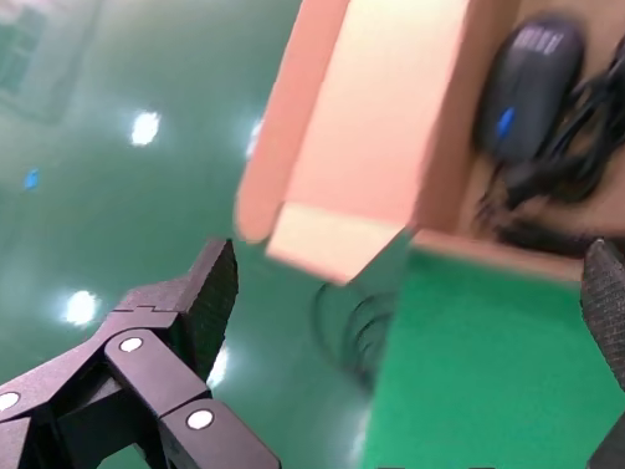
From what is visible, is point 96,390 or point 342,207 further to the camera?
point 342,207

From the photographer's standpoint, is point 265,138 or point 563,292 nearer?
point 563,292

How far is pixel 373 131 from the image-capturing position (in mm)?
395

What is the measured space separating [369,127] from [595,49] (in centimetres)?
16.2

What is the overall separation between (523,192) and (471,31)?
0.368 ft

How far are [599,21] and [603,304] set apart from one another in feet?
0.89

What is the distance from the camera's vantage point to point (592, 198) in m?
0.31

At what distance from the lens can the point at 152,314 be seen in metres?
0.12

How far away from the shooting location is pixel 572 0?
342mm

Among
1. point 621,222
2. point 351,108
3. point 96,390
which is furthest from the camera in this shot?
point 351,108

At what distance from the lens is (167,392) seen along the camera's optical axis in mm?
97

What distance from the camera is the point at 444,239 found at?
352mm

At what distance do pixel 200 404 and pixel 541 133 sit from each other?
0.30 metres

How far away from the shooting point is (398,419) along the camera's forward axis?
1.221ft

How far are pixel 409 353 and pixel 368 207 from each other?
10.7 cm

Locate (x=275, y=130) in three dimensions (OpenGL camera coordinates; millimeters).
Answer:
(-30, 89, -465)

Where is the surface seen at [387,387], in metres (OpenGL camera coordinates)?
(0.054, -0.109, -0.382)

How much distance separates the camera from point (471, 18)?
344mm

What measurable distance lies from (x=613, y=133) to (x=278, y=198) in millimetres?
259

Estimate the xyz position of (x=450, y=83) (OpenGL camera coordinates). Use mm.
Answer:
(90, 98, -343)

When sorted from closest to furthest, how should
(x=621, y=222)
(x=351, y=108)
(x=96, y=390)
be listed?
1. (x=96, y=390)
2. (x=621, y=222)
3. (x=351, y=108)

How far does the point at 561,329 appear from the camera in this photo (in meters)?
0.32
